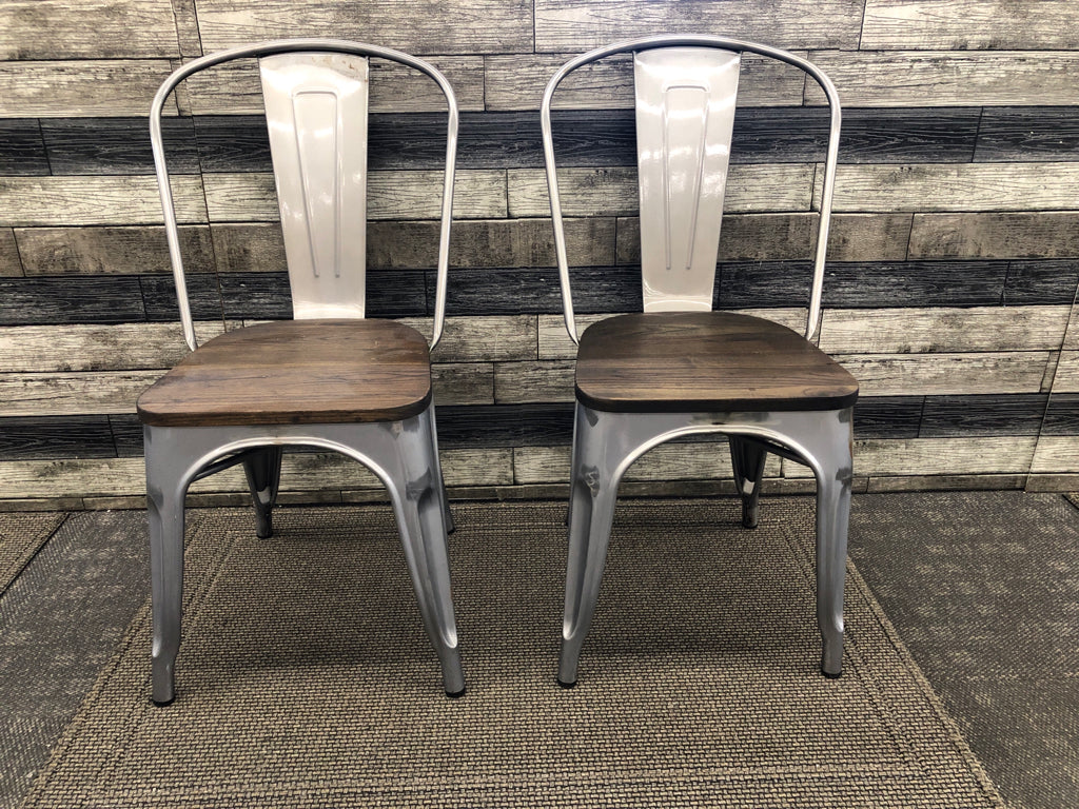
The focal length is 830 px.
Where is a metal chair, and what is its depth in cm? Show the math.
Location: (306, 352)
Opposite edges: (165, 703), (316, 39)
Size in the image = sqrt((316 - 165)^2 + (703 - 39)^2) = 681 px
Real size ≈ 86.2 cm
Distance from the camera = focal length * real size / size in the image = 830 * 86.2 / 681 = 105.1 cm
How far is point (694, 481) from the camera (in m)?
1.543
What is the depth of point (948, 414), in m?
1.507
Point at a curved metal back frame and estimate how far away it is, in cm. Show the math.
Location: (279, 50)
Opposite edges: (154, 158), (456, 149)
Size in the image = sqrt((456 - 154)^2 + (158 - 149)^2) = 302 px
Real size ≈ 42.2 cm
Distance from the camera = focal length * real size / size in the image = 830 * 42.2 / 302 = 116.0 cm
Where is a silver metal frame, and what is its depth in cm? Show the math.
Location: (268, 444)
Opposite edges: (171, 697), (300, 39)
Size in the image = sqrt((300 - 171)^2 + (697 - 39)^2) = 671 px
Real size ≈ 81.0 cm
Distance from the camera = focal length * real size / size in the image = 830 * 81.0 / 671 = 100.2 cm
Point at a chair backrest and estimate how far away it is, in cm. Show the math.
Location: (314, 169)
Opposite edges: (297, 41), (335, 317)
Size in the image = sqrt((335 - 297)^2 + (317 - 41)^2) = 279 px
Real size ≈ 40.2 cm
Distance from the camera = focal length * real size / size in the image = 830 * 40.2 / 279 = 119.6 cm
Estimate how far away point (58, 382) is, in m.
1.438
